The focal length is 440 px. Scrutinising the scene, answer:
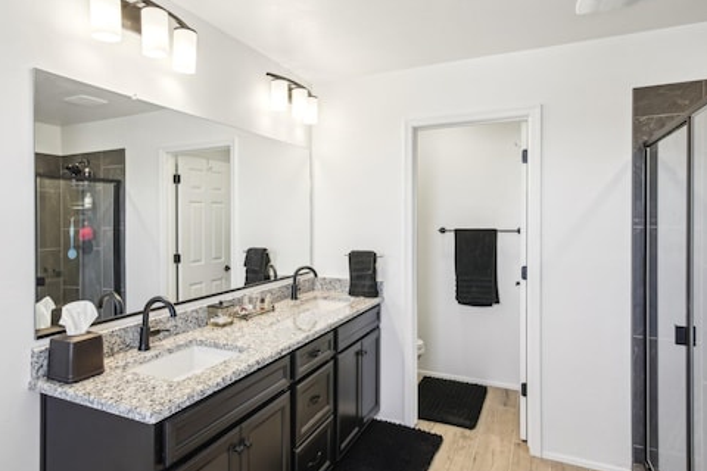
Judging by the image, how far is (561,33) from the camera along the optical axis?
241 cm

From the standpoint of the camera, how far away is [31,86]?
1378 millimetres

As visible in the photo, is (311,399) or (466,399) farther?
(466,399)

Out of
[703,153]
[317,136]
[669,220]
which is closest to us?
[703,153]

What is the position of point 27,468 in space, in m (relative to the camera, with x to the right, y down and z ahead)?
(-1.08, 0.77, 1.40)

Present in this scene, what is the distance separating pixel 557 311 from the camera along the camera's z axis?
266 cm

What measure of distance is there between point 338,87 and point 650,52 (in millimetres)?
1848

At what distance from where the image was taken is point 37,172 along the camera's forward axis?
56.3 inches

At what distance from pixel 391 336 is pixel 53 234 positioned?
2.15 m

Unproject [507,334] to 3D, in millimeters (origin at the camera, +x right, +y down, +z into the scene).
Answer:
(1253, 810, 3710)

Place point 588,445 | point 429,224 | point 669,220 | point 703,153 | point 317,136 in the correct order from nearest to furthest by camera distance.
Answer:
point 703,153 < point 669,220 < point 588,445 < point 317,136 < point 429,224

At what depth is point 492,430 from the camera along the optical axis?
3.02 metres

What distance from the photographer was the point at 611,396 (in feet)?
8.48

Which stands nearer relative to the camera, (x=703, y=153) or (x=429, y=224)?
(x=703, y=153)

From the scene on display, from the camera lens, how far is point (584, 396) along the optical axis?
8.64 ft

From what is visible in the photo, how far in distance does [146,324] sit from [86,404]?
1.46ft

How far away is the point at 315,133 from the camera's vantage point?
3191mm

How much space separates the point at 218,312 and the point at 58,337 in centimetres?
84

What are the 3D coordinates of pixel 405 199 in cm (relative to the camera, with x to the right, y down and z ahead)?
(34, -25, 295)

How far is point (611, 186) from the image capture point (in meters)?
2.52

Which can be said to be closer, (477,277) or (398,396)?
(398,396)

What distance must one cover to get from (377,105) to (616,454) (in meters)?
2.52

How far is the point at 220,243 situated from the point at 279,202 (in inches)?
25.8
